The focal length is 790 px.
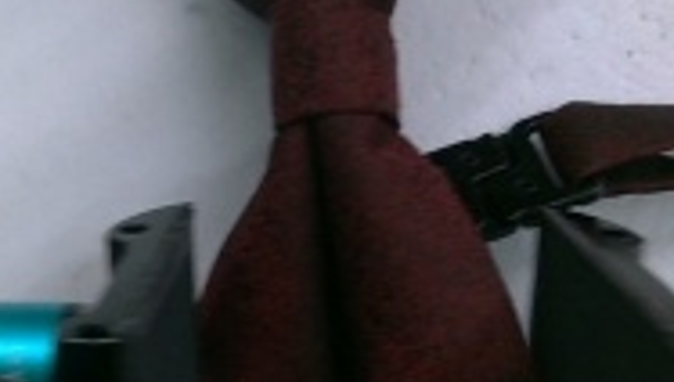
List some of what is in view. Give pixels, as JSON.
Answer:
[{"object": "dark red bow tie", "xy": [355, 340]}]

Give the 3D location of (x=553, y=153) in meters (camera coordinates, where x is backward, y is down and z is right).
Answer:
(-0.109, -0.005, 0.029)

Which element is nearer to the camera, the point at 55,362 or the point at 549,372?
the point at 55,362

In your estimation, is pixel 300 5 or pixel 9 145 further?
pixel 9 145

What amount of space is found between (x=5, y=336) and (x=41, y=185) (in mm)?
54

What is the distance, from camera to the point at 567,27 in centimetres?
12.6

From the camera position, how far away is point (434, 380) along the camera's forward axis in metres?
0.082

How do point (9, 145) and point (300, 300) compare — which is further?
point (9, 145)

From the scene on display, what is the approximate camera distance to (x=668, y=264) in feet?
0.388

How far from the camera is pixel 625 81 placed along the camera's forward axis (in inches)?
4.88

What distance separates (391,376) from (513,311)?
15mm

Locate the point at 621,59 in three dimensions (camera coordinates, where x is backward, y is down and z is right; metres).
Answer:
(-0.125, -0.020, 0.044)

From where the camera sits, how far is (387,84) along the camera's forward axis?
0.295 ft

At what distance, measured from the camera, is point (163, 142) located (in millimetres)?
123

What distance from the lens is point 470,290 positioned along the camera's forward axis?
0.084 m

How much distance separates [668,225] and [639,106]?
0.061 feet

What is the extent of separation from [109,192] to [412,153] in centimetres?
5.6

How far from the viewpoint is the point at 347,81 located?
8.8 cm
